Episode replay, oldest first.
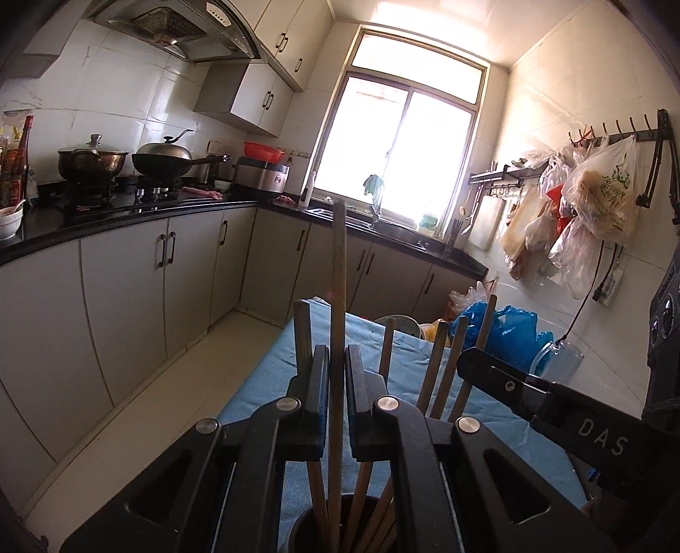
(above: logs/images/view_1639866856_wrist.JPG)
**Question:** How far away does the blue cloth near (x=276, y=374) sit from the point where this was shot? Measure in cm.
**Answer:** 35 cm

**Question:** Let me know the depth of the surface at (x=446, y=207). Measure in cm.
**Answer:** 190 cm

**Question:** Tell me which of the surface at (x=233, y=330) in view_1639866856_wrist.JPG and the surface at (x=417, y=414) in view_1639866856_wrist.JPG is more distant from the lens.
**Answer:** the surface at (x=233, y=330) in view_1639866856_wrist.JPG

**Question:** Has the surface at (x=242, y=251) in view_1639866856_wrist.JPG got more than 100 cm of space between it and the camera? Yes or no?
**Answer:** yes

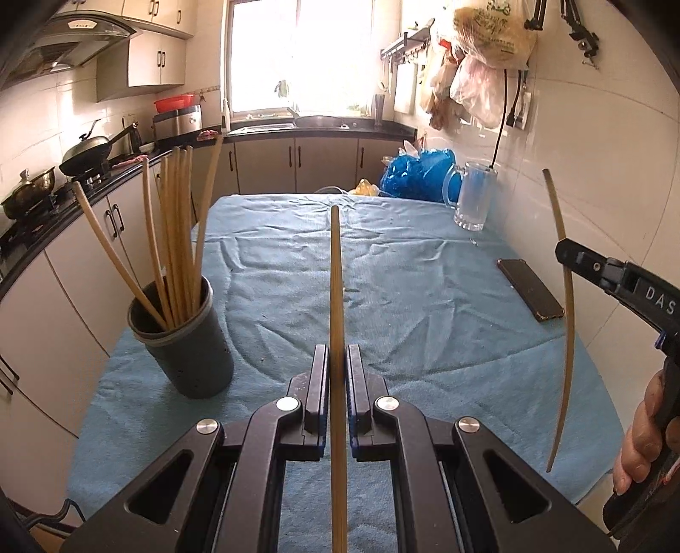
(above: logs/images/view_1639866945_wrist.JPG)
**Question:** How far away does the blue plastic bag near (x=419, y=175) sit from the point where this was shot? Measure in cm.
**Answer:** 80 cm

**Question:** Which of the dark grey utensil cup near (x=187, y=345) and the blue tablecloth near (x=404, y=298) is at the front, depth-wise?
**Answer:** the dark grey utensil cup

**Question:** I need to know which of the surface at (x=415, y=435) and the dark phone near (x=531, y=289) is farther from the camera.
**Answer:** the dark phone near (x=531, y=289)

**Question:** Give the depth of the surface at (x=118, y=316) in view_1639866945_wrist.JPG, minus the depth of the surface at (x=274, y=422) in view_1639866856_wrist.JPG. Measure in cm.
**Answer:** 76 cm

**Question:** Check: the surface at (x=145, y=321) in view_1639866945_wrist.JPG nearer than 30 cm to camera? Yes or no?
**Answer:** yes

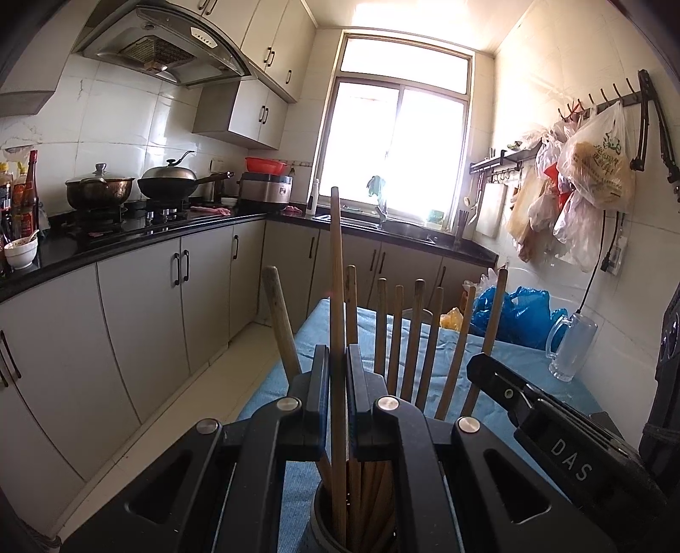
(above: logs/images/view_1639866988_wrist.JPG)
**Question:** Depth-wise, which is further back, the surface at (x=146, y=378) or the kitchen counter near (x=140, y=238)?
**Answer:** the surface at (x=146, y=378)

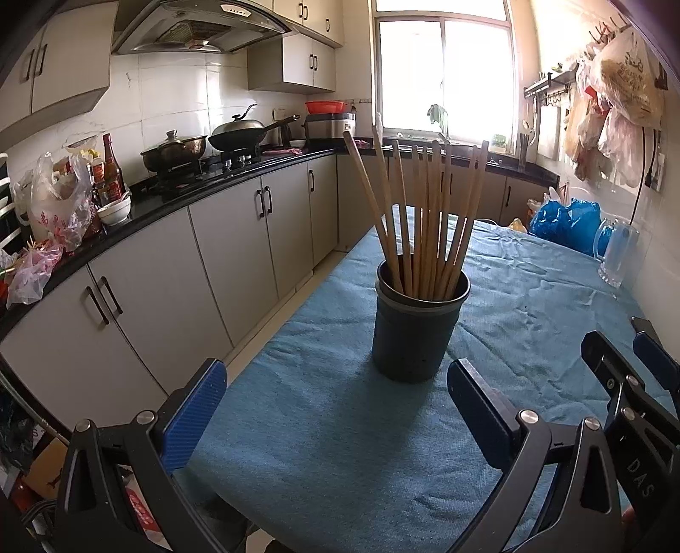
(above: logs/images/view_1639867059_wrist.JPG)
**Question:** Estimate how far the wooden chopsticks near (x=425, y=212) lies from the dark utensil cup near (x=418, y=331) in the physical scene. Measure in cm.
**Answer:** 11 cm

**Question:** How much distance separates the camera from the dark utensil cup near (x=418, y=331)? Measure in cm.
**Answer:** 20 cm

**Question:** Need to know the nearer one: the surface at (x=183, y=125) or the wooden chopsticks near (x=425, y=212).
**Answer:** the wooden chopsticks near (x=425, y=212)

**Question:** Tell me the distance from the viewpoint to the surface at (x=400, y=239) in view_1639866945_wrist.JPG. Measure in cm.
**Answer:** 49 cm

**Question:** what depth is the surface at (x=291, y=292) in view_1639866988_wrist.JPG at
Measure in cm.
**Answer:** 170 cm

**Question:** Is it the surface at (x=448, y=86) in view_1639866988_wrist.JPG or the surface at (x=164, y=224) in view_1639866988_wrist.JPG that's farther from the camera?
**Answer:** the surface at (x=448, y=86) in view_1639866988_wrist.JPG

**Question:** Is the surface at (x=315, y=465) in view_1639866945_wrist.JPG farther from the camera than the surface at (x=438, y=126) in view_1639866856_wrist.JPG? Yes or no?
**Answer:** no

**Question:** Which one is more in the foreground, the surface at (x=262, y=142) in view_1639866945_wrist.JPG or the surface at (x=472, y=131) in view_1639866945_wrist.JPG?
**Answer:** the surface at (x=472, y=131) in view_1639866945_wrist.JPG

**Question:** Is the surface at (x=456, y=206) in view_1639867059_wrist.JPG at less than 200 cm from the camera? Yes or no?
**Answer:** yes

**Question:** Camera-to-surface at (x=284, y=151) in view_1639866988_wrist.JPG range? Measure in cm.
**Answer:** 195 cm

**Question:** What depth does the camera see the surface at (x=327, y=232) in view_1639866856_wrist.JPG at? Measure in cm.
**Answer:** 149 cm

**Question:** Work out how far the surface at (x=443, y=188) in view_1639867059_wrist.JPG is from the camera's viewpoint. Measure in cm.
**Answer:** 22 cm

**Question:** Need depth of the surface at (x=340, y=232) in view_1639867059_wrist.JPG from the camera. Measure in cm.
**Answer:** 194 cm

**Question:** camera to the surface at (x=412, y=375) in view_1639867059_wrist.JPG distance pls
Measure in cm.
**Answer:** 23 cm

